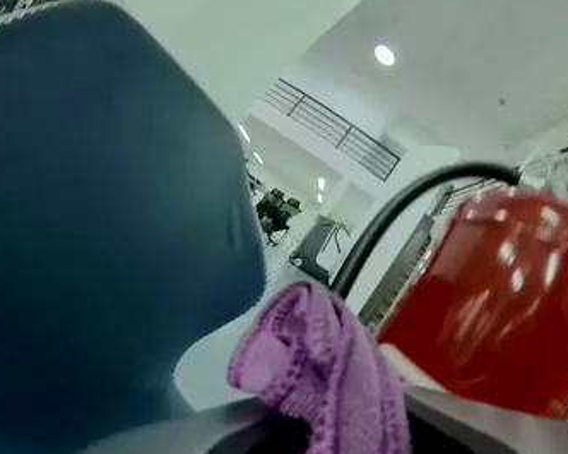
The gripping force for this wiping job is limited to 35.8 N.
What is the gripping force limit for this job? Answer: 35.8 N
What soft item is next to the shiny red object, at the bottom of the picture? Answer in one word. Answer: Cloth
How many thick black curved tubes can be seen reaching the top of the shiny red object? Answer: There is one thick black curved tube.
The spot at (452, 89) is further than the cloth near (337, 406) by how much, in feet? Answer: 14.0 feet
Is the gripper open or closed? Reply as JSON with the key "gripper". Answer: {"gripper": "closed"}
At what distance from the camera does the spot at (373, 139) appear, in feet? Answer: 17.9 feet
